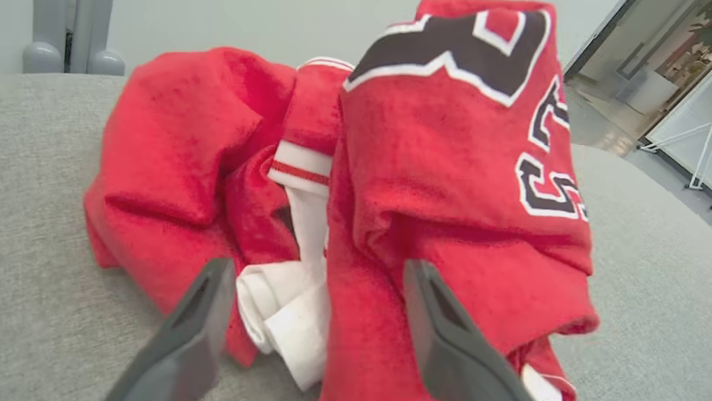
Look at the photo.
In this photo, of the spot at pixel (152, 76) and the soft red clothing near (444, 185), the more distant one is the spot at pixel (152, 76).
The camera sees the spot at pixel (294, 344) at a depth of 14.3cm.
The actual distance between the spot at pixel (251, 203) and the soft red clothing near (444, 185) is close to 7.2cm.
